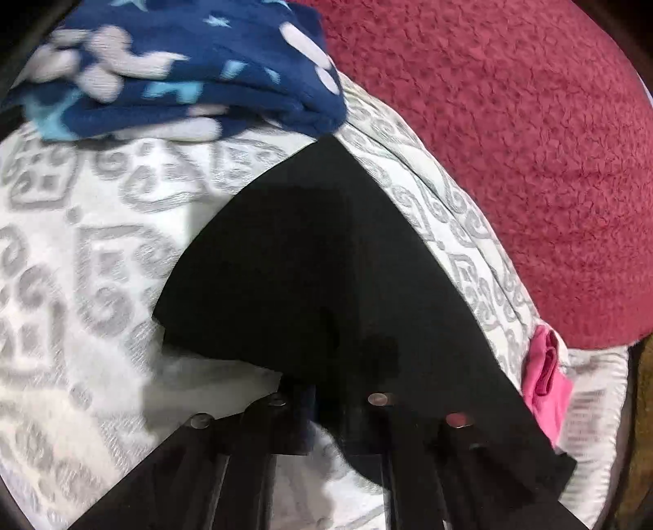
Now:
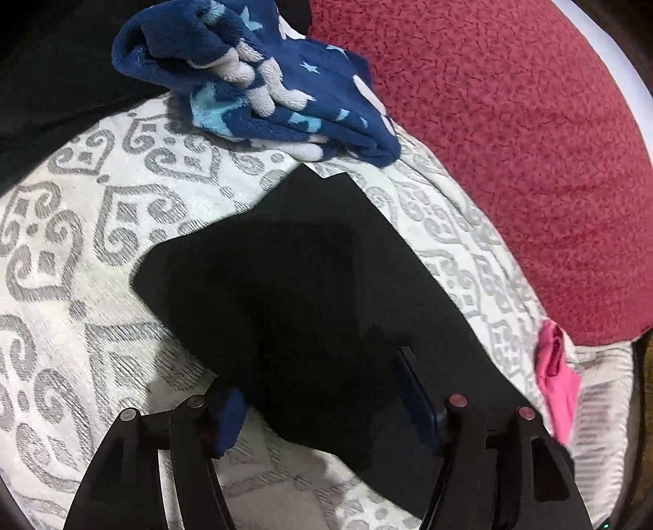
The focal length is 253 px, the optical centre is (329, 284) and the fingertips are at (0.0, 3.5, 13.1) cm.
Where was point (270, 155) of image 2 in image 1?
[136, 148]
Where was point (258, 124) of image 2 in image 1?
[101, 113]
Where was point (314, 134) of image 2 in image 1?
[197, 105]
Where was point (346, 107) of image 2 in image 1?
[240, 58]
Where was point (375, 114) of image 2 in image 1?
[304, 66]
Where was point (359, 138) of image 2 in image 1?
[268, 98]
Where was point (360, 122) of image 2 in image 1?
[265, 75]
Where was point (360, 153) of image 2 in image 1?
[282, 120]
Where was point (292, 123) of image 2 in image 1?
[152, 98]
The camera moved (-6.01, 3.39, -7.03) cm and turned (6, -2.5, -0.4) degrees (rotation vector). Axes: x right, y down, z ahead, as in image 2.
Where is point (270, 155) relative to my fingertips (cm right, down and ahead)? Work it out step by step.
Match in image 1: (136, 148)
Lens distortion: too large to triangulate
Depth by eye: about 18.4 cm
Right of the camera: about -4.8 cm
Down from the camera: about -10.6 cm
From the fingertips = (right, down, depth) - fingertips = (-4.8, -10.6, 18.4) - (0.0, 3.5, 13.1) = (-4.8, -14.1, 5.3) cm
Between the fingers? no
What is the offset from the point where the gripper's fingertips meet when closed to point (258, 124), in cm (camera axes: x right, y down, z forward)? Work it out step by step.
Match in image 1: (101, 113)
Lens distortion: too large to triangulate
Depth by eye: about 14.5 cm
Right of the camera: about -5.0 cm
Down from the camera: about -11.2 cm
From the fingertips = (right, down, depth) - fingertips = (-5.0, -11.2, 14.5) - (0.0, 3.5, 13.1) = (-5.0, -14.7, 1.4) cm
Between the fingers? no
